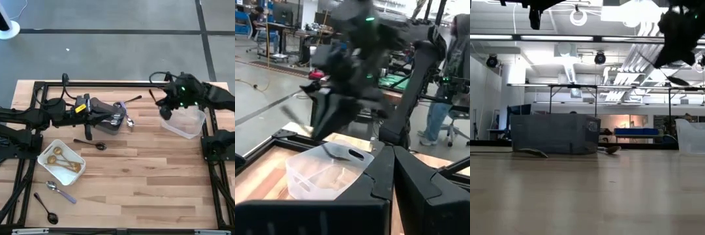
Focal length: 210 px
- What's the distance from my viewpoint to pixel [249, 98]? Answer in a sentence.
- Pixel [249, 98] lies at roughly 343 cm from the camera.
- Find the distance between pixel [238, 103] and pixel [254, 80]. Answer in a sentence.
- The real-world distance between pixel [238, 103] and pixel [254, 80] is approximately 120 cm.
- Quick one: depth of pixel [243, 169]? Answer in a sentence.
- Looking through the camera, pixel [243, 169] is about 57 cm away.
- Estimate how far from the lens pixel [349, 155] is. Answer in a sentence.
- The distance from the camera to pixel [349, 155] comes out to 63 cm.
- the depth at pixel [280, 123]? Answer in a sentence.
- The distance from the camera to pixel [280, 123] comes out to 285 cm.
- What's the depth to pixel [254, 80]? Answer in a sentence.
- The picture puts pixel [254, 80] at a depth of 427 cm.
